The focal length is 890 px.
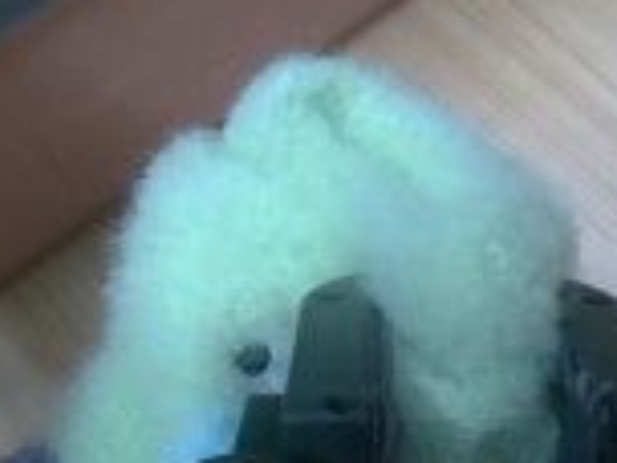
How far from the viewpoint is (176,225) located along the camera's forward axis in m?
0.095

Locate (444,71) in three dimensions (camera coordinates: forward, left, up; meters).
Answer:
(0.273, -0.042, 0.049)

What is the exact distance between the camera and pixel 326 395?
2.87 inches

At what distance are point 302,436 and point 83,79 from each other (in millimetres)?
184

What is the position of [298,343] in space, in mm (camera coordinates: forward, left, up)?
(81, 1, -10)

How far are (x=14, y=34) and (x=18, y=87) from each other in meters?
0.015

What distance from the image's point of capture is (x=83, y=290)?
0.260 meters

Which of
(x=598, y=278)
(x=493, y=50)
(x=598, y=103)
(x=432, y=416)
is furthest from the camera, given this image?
(x=493, y=50)

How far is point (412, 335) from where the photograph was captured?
9.2cm

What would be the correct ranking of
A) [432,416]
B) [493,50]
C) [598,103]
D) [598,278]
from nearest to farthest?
[432,416] < [598,278] < [598,103] < [493,50]

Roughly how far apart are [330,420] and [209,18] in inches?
7.68

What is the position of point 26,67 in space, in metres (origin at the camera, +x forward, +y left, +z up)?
(0.224, 0.068, 0.039)

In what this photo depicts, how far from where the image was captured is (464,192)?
0.094 metres

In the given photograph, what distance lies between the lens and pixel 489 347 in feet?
0.290

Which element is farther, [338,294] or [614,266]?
[614,266]

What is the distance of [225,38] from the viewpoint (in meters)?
0.257

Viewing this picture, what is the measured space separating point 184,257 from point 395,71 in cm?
19.7

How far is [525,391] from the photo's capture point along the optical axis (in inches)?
3.43

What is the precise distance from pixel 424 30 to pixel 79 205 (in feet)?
0.393

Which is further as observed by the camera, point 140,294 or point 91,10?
point 91,10

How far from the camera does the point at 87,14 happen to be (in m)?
0.225

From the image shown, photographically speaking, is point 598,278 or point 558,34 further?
point 558,34
